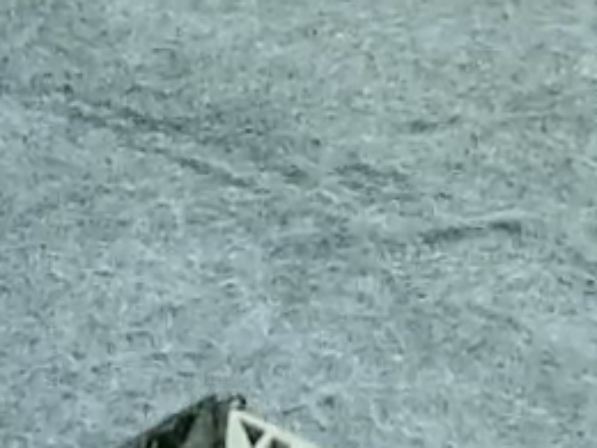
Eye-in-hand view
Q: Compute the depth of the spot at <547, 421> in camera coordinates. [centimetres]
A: 19.4cm.
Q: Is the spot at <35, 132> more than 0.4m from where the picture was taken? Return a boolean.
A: False
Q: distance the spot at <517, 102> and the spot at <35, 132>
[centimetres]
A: roughly 10.7cm
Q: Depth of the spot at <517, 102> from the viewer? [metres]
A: Approximately 0.228m.
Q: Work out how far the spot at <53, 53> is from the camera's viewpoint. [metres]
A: The depth is 0.243m.
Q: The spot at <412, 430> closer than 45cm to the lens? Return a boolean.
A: True
